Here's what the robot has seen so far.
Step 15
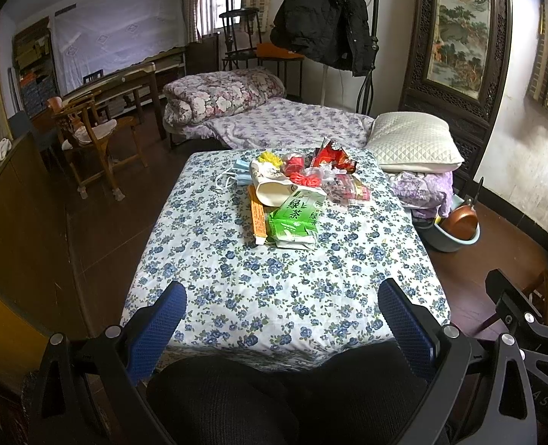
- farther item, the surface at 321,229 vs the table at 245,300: the surface at 321,229
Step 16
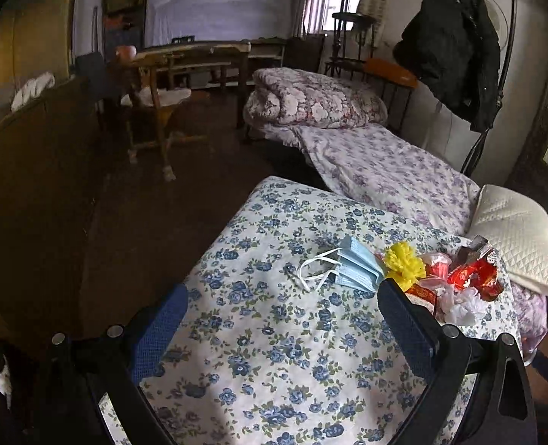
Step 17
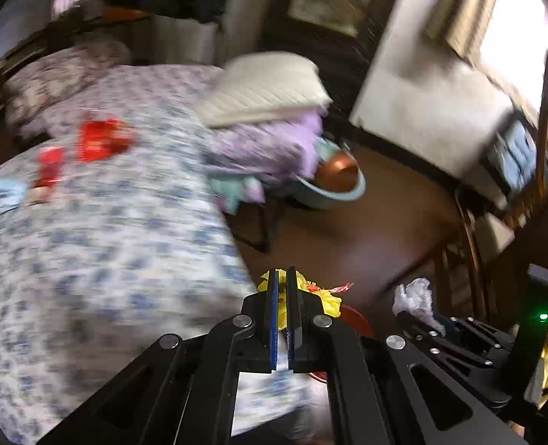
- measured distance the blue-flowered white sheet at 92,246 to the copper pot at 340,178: 85.5 centimeters
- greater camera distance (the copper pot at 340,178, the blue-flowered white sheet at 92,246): the copper pot
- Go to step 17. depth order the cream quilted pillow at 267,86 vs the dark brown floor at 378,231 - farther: the dark brown floor
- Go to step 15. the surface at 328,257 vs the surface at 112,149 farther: the surface at 112,149
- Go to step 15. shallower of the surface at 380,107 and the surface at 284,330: the surface at 284,330
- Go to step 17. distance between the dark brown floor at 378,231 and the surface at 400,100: 85.6 centimeters
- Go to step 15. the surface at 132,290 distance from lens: 30.8 centimeters
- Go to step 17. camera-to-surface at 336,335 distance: 6.7 centimeters
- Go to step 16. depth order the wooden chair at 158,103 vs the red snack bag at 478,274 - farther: the wooden chair
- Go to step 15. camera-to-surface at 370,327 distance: 26.6 centimeters
